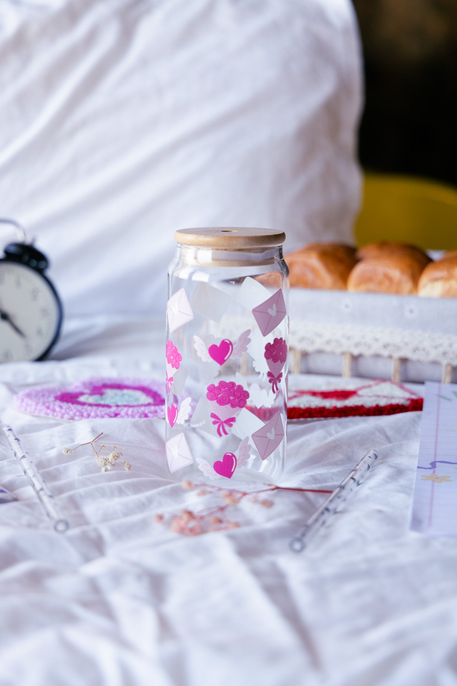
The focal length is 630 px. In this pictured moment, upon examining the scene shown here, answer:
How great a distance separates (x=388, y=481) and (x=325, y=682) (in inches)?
10.7

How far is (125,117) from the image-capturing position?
3.97ft

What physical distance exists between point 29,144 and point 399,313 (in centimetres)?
74

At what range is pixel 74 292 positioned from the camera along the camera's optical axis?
1214 millimetres

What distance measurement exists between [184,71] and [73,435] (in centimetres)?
86

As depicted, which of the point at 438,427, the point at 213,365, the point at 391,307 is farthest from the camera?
the point at 391,307

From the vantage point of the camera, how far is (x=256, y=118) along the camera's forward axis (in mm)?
1273

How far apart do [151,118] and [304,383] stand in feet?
2.14

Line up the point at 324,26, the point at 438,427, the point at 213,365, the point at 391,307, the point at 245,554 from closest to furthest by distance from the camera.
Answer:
the point at 245,554 → the point at 213,365 → the point at 438,427 → the point at 391,307 → the point at 324,26

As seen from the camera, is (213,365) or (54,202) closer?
(213,365)

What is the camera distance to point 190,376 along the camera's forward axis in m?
0.66

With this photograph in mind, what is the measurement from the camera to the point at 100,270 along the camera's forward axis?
4.03ft

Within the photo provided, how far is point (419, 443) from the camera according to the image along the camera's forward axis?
2.22 ft

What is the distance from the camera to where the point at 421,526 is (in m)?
0.49

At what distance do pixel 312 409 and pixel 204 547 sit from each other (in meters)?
0.32

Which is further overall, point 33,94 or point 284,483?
point 33,94

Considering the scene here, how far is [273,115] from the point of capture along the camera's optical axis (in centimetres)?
128

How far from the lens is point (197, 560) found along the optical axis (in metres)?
0.45

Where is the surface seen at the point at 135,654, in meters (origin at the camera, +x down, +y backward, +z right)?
(0.18, -0.35, -0.05)

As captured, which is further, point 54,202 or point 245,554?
point 54,202

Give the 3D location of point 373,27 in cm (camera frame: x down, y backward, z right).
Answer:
(-103, -204, 47)

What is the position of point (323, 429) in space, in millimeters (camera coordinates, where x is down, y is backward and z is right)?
(99, -716, 109)

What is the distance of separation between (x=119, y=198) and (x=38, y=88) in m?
0.25
